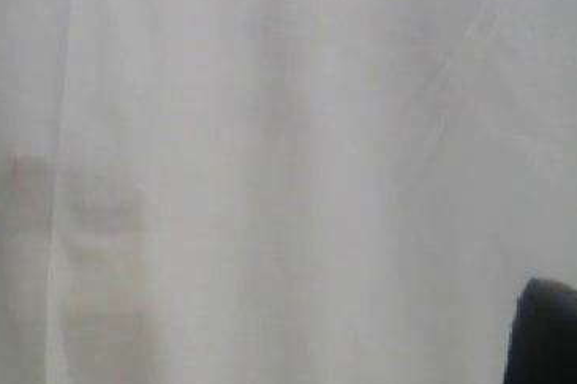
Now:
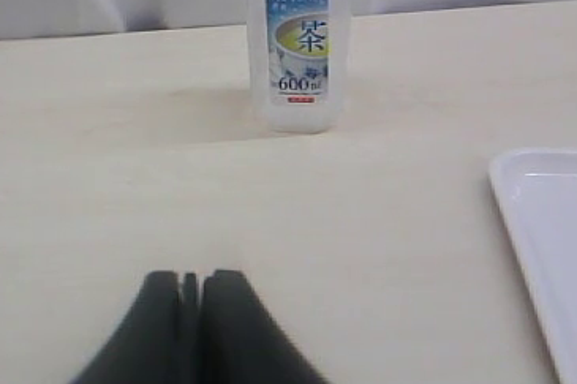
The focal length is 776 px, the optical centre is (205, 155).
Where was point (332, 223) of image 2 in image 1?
out of view
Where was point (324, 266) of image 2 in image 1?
out of view
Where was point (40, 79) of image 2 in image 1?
out of view
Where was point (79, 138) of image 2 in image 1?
out of view
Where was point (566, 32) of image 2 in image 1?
out of view
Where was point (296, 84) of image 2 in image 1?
out of view
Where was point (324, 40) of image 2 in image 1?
out of view
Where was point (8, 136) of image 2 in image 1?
out of view
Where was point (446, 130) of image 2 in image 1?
out of view
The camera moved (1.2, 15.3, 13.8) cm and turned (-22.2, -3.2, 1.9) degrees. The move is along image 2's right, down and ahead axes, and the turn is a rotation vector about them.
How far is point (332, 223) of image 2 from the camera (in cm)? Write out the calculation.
Same point in image 1: out of view, so can't triangulate
Depth ≈ 44.4 cm
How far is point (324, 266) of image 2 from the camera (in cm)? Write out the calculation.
Same point in image 1: out of view, so can't triangulate
Depth ≈ 41.4 cm
